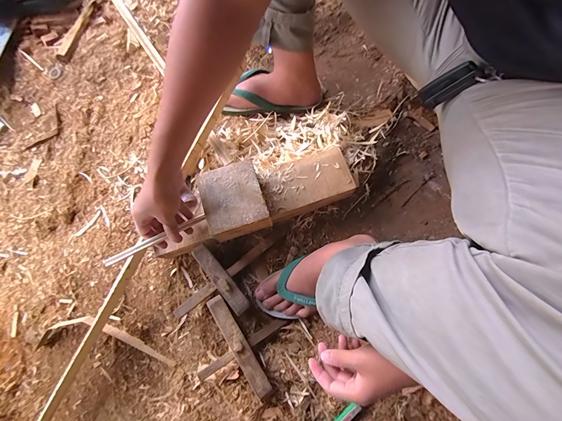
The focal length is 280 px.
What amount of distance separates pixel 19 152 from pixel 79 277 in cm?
34.3

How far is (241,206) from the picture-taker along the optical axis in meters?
0.483

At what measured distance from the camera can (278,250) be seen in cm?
58.0

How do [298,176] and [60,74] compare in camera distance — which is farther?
[60,74]

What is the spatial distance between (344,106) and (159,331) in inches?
24.66

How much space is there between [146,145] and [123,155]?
2.35 inches

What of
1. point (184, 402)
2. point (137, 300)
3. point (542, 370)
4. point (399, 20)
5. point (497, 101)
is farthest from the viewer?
point (137, 300)

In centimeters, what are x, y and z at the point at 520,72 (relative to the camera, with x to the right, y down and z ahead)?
(24.0, -13.9, 28.4)

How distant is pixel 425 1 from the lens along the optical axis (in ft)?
1.181

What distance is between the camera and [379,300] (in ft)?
1.020

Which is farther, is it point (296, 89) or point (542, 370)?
point (296, 89)

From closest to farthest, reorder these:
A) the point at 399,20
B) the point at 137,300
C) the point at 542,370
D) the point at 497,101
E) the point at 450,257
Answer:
the point at 542,370, the point at 450,257, the point at 497,101, the point at 399,20, the point at 137,300

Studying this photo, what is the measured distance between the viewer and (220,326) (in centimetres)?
50.5

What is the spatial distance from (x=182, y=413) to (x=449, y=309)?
20.71 inches

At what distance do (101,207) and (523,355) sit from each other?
27.43 inches

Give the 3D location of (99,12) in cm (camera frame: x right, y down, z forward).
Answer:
(-47.5, -52.1, 74.4)

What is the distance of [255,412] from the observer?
1.633 feet

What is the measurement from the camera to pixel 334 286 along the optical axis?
36.9cm

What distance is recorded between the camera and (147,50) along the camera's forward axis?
0.684 m

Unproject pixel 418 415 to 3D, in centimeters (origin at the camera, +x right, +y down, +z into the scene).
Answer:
(24.4, 36.4, 50.3)

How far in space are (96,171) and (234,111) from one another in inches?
13.35

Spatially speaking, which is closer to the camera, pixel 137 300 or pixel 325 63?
pixel 137 300

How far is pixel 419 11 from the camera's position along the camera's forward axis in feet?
1.207
